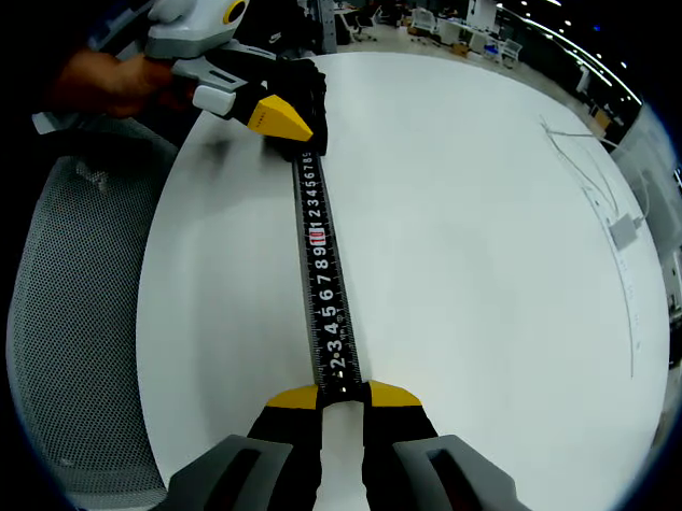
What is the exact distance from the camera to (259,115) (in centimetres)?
14.4

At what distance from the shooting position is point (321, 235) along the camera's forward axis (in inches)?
5.45

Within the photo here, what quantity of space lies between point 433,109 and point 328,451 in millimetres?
356

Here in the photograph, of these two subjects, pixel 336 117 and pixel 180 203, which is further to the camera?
pixel 336 117

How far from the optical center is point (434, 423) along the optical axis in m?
0.10

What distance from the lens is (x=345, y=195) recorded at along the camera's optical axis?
0.17 metres

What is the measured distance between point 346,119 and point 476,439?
0.31 metres

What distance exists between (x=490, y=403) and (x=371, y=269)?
0.419 ft

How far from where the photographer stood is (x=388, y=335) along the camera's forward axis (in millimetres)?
129

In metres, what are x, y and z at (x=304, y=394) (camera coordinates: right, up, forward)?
(-0.016, -0.060, 0.085)

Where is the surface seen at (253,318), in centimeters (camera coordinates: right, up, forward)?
(-5.8, -4.1, 13.8)

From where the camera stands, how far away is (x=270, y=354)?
12.8 cm

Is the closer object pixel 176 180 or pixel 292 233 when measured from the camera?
pixel 292 233

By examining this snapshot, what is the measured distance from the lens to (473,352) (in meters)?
0.12

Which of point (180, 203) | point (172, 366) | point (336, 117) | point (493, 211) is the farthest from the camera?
point (336, 117)

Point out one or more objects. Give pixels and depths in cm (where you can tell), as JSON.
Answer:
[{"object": "blade", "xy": [323, 287], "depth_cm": 12.3}, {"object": "case", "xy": [296, 98], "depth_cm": 16.1}, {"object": "mesh chair", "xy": [71, 318]}]

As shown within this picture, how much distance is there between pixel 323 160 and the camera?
0.625 ft

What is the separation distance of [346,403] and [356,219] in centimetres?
12.3
